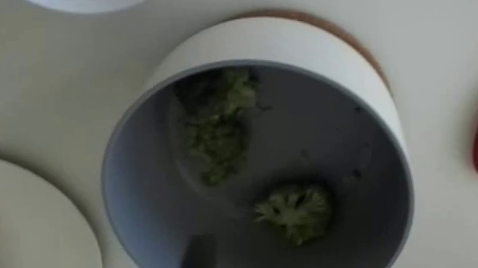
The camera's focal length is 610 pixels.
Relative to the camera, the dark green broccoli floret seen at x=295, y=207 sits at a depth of 19in.
